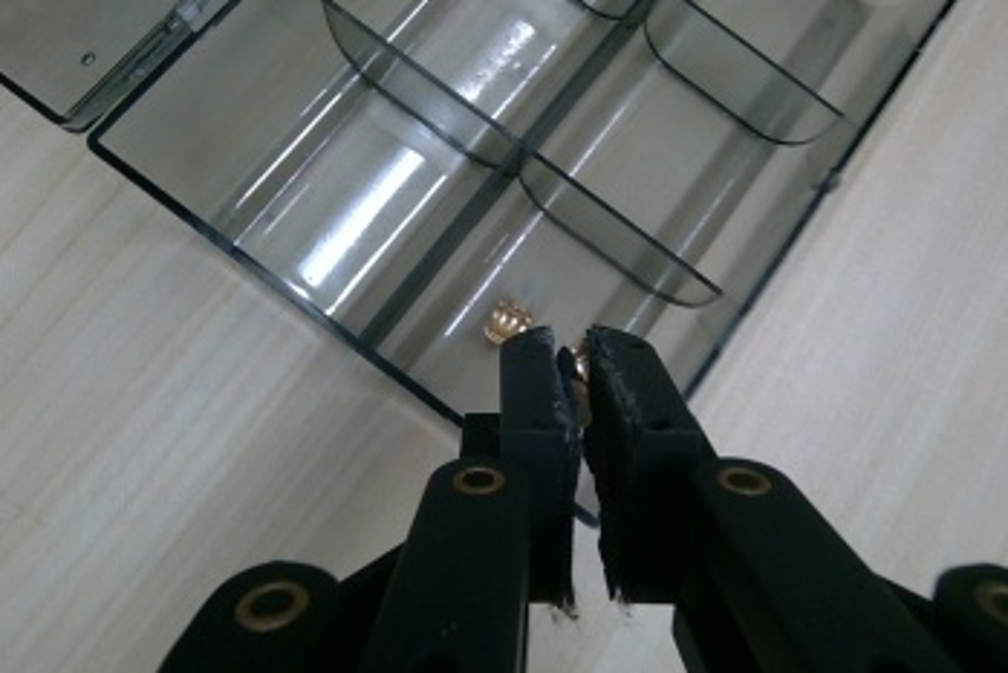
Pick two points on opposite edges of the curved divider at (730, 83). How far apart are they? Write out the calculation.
True span ~ 1.8 cm
Edges: (716, 102), (756, 49)
Span in pixels = sqrt((756 - 716)**2 + (102 - 49)**2) = 66 px
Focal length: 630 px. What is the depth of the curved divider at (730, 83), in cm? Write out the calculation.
Distance = focal length * true span / span in pixels = 630 * 1.8 / 66 = 17.2 cm
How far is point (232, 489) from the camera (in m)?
0.153
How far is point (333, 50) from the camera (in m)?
0.173
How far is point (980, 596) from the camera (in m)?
0.056
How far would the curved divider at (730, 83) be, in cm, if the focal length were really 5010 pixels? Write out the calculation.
Distance = focal length * true span / span in pixels = 5010 * 1.8 / 66 = 136.6 cm
